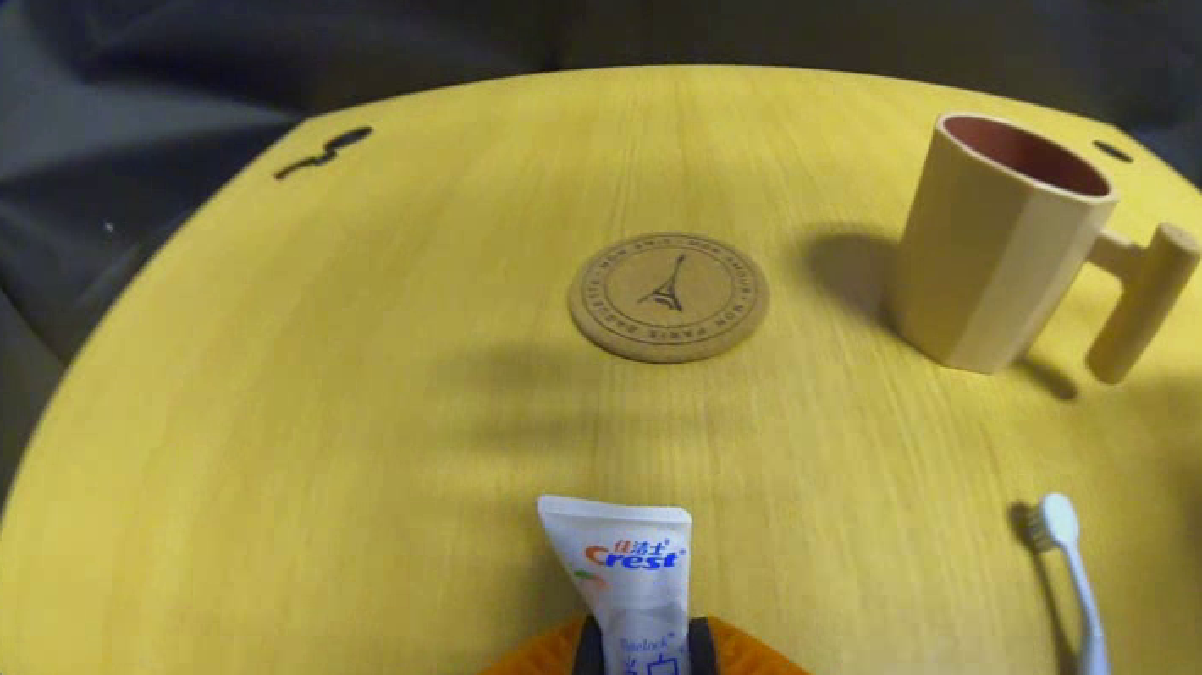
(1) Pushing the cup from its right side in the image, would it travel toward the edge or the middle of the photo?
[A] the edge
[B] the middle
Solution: [B] the middle
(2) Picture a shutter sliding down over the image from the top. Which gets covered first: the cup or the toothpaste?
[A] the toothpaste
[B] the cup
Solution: [B] the cup
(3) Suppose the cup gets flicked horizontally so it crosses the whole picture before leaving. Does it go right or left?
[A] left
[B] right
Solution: [A] left
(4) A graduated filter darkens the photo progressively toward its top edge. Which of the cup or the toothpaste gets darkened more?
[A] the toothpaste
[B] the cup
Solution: [B] the cup
